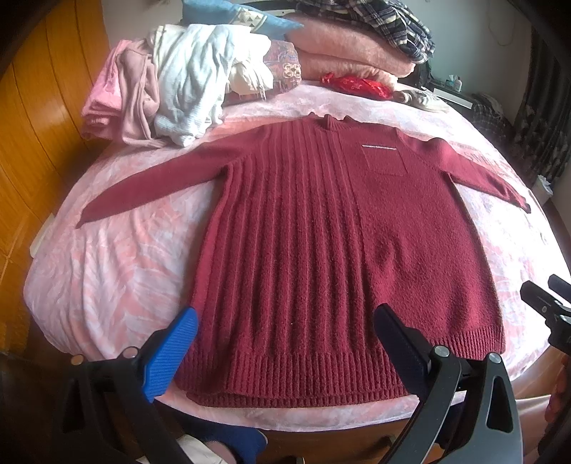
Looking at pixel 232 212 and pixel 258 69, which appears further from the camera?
pixel 258 69

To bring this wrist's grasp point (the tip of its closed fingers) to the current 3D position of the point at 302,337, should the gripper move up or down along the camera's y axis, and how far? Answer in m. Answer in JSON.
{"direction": "down", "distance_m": 0.070}

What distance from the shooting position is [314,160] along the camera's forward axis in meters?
0.40

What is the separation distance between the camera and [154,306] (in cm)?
26.0

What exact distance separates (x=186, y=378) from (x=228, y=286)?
0.13 m

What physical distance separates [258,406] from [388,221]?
30.7cm

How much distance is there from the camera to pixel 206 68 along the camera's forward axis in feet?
1.38

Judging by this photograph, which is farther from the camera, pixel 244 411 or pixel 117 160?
pixel 117 160

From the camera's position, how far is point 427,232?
30.0 cm

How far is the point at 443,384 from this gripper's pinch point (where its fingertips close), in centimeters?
10.0

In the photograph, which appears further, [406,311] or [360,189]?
[360,189]

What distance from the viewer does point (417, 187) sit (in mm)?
356

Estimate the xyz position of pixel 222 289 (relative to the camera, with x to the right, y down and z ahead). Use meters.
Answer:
(-0.079, 0.059, 0.269)

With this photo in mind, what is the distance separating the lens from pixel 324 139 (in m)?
0.45

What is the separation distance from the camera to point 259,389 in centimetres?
18.3

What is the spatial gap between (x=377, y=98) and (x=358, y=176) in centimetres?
55.7

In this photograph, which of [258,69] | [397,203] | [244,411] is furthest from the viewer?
[258,69]

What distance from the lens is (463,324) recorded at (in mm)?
208

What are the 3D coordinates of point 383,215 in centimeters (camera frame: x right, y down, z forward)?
(15.7, -4.3, 32.1)

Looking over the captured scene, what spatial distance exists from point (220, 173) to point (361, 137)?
1.082ft

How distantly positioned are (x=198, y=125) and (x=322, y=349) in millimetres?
563

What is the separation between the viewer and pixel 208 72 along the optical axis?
424 mm

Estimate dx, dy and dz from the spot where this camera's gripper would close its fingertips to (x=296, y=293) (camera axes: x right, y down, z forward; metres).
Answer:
(0.015, 0.026, 0.129)

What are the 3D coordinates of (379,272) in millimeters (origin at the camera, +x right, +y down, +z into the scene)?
(125, 39, 270)

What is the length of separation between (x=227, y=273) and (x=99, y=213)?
377mm

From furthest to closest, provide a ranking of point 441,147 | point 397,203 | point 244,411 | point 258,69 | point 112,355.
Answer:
point 258,69
point 441,147
point 397,203
point 112,355
point 244,411

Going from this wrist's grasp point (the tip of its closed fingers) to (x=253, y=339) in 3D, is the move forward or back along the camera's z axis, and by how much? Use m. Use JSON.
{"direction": "forward", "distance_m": 0.094}
